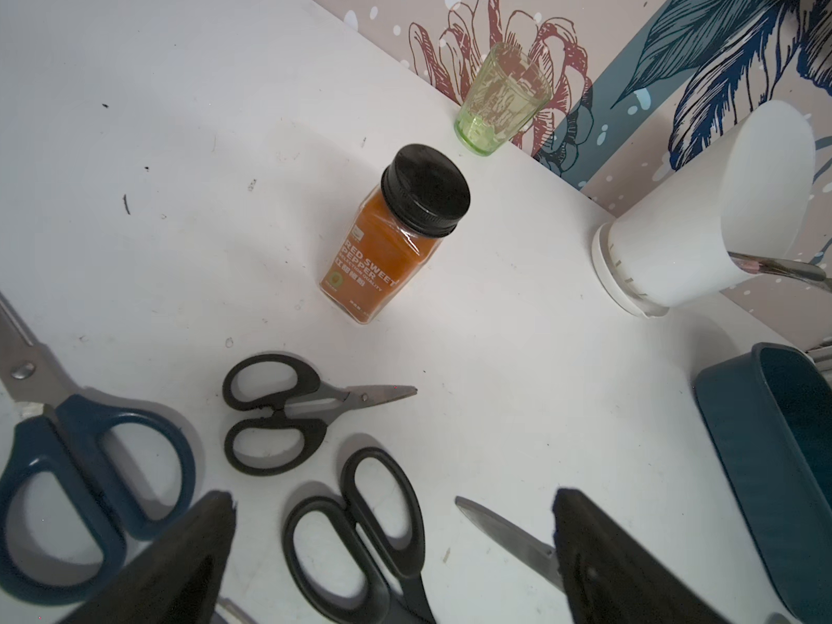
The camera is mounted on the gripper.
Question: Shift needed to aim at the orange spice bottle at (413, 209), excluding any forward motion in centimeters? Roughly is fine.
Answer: 1 centimetre right, then 5 centimetres up

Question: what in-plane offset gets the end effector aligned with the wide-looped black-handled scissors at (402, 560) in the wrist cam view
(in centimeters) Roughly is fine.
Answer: 0 centimetres right, then 11 centimetres down

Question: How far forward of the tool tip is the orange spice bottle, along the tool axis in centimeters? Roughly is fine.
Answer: 10 centimetres

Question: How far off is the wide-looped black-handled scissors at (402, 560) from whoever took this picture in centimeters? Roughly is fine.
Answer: 19 centimetres

